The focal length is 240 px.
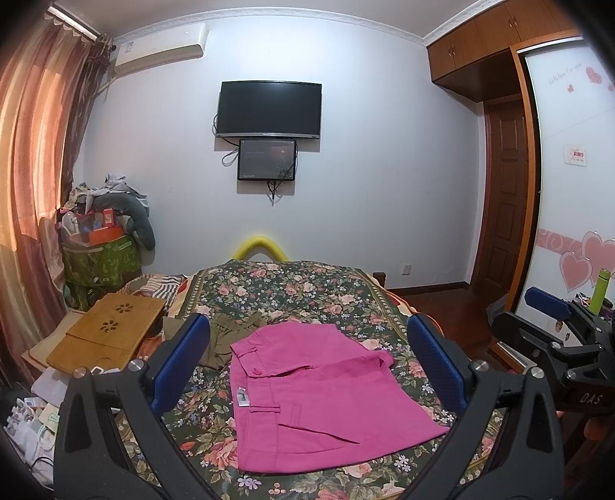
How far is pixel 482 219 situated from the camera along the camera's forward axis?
1.949m

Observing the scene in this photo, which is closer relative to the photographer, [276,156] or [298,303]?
[298,303]

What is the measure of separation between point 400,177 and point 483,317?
4.719ft

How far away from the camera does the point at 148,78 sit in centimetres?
121.4

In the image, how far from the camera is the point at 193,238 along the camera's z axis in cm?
164.5

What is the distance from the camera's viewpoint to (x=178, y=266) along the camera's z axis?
1.675m

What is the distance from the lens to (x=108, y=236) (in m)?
1.144

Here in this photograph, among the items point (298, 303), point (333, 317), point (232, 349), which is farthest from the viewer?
point (298, 303)

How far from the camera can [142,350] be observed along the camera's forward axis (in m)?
0.561

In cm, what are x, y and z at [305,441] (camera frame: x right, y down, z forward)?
(-0.4, 25.1, 23.2)

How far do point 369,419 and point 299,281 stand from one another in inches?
27.46

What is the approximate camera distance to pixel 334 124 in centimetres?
159.1

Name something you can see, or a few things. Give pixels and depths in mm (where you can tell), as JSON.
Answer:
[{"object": "olive garment", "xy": [231, 331], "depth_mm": 665}, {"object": "floral bedspread", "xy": [292, 292], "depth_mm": 909}, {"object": "wooden lap tray", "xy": [108, 331]}, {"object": "yellow foam arch", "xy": [261, 246], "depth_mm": 1727}]

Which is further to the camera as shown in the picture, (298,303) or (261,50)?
(261,50)

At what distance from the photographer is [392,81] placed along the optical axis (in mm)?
1546

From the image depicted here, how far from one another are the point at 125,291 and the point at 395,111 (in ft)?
7.340

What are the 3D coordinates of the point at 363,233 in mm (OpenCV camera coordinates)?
(433, -117, 1856)

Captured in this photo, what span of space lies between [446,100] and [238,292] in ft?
7.777
